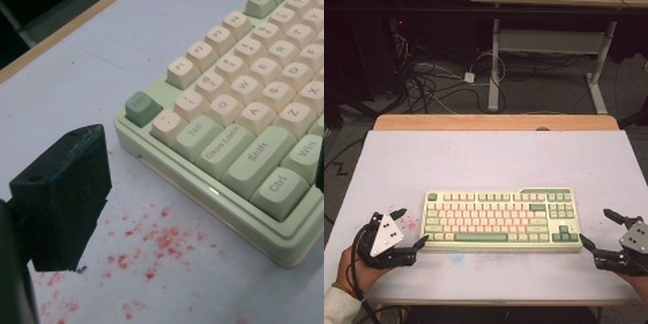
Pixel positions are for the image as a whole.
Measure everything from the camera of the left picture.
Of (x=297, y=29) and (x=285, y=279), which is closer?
(x=285, y=279)

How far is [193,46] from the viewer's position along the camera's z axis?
0.657 feet

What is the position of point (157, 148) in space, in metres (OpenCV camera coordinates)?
(-0.002, -0.007, 0.174)

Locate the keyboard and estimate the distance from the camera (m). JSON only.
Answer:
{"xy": [290, 107], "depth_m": 0.148}

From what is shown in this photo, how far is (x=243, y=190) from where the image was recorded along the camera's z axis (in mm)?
135

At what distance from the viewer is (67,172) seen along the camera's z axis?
82 millimetres

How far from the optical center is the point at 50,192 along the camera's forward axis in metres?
0.075

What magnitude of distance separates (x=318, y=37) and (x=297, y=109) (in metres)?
0.064

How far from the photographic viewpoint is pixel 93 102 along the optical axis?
0.281 m

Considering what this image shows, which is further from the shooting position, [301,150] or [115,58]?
[115,58]

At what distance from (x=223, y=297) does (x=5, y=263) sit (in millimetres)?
105

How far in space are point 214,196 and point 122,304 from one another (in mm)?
73

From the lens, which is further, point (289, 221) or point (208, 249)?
point (208, 249)

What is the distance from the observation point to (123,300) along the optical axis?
15.4cm

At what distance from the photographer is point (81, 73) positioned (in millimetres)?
324

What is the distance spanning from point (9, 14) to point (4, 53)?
19.8cm

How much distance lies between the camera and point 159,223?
0.173 metres

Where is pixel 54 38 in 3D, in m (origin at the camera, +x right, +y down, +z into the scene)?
(-0.159, -0.185, 0.460)
